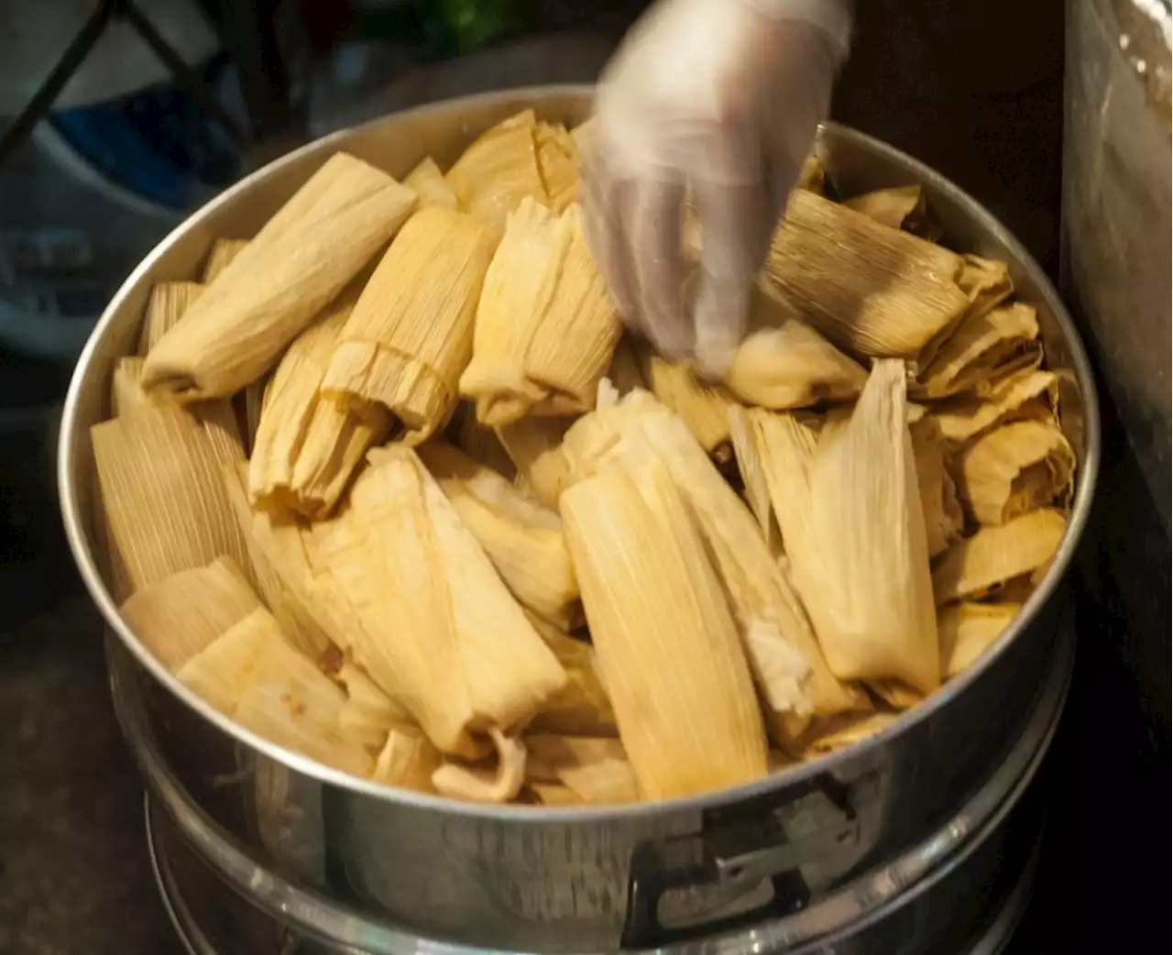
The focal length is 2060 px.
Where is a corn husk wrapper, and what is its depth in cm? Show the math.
Pixel: (732, 557)
Edges: (619, 402), (830, 712)
Apparent size = sqrt((830 - 619)^2 + (712 - 402)^2) = 375 px
True size: about 13.3 cm
Distance = focal length * true size / apparent size = 2060 * 13.3 / 375 = 73.1 cm
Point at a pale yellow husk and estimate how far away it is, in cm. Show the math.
Pixel: (663, 635)
Edges: (608, 468), (712, 787)
Apparent size = sqrt((712 - 608)^2 + (787 - 468)^2) = 336 px
True size: about 11.5 cm
Distance = focal length * true size / apparent size = 2060 * 11.5 / 336 = 70.5 cm
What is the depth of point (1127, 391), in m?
0.768
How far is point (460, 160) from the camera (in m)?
0.883
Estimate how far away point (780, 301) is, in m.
0.787
